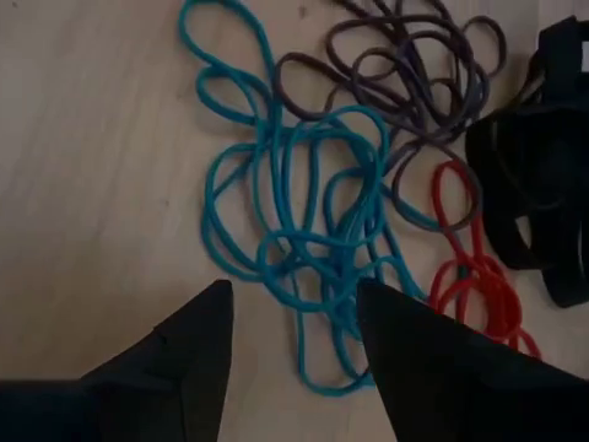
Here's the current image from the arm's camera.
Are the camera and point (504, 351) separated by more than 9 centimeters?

No.

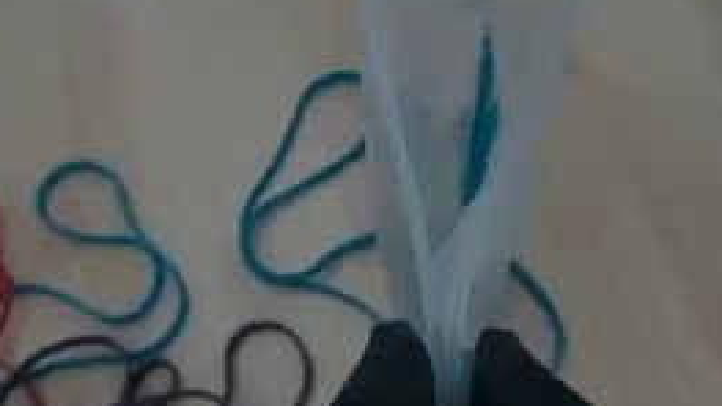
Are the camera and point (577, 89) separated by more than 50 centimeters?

No.

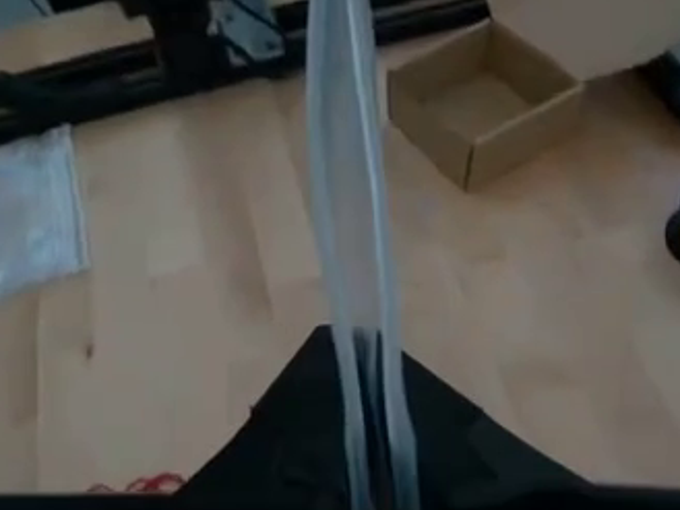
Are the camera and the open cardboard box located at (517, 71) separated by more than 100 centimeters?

No.

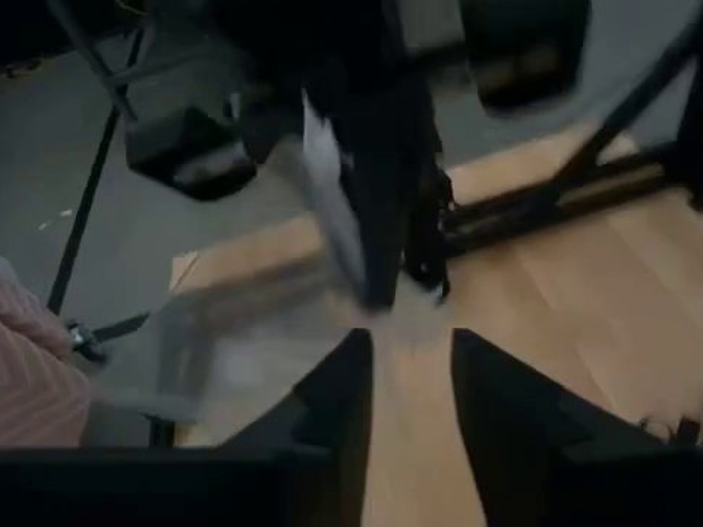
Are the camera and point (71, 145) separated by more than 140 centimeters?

Yes.

